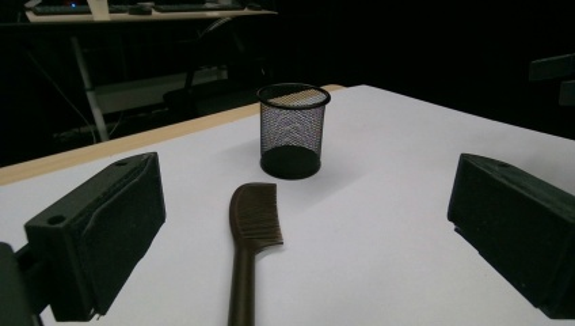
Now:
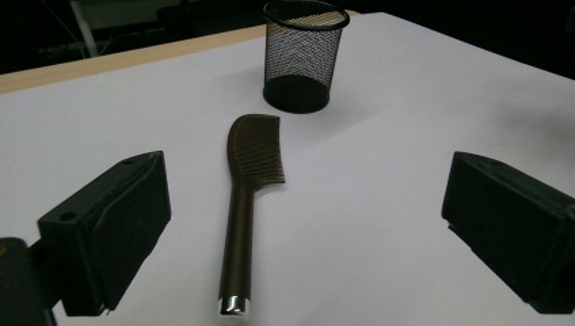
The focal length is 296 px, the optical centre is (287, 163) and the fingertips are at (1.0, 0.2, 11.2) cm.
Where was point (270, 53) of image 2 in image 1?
[265, 129]
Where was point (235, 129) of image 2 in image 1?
[236, 198]
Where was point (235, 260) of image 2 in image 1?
[239, 318]
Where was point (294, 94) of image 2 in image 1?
[288, 162]
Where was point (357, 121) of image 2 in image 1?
[348, 183]
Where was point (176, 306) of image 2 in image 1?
out of view
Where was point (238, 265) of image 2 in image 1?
[242, 323]
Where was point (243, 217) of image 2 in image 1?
[245, 279]
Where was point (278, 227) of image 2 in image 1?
[279, 286]
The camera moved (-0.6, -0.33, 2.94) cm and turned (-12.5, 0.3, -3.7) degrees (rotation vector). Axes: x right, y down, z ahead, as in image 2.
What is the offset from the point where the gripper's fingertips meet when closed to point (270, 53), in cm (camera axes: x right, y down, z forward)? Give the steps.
In image 1: (265, 129)
Lens distortion: small
Without the rotation = (265, 129) rotated by (12.5, -0.3, 3.7) degrees = (267, 59)
Shift in y = 59 - 53 = 6 px, too small to triangulate
Depth ≈ 31.2 cm
Right of the camera = (x - centre x) * depth / focal length = (270 - 287) * 31.2 / 296 = -1.8 cm
Down from the camera = (y - centre y) * depth / focal length = (53 - 163) * 31.2 / 296 = -11.6 cm
From the fingertips = (right, down, depth) - fingertips = (-1.8, -11.6, 31.2) - (1.0, 0.2, 11.2) = (-2.8, -11.8, 20.0) cm
Would the fingertips close on that exact spot? no
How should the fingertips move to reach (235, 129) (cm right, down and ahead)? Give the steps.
In image 1: (236, 198)
Lens distortion: small
Without the rotation = (236, 198) rotated by (12.5, -0.3, 3.7) degrees = (234, 130)
Shift in x = 234 - 235 = -1 px, too small to triangulate
Depth ≈ 29.7 cm
Right of the camera = (x - centre x) * depth / focal length = (235 - 287) * 29.7 / 296 = -5.2 cm
Down from the camera = (y - centre y) * depth / focal length = (129 - 163) * 29.7 / 296 = -3.4 cm
From the fingertips = (right, down, depth) - fingertips = (-5.2, -3.4, 29.7) - (1.0, 0.2, 11.2) = (-6.2, -3.6, 18.5) cm
Would the fingertips close on that exact spot? no
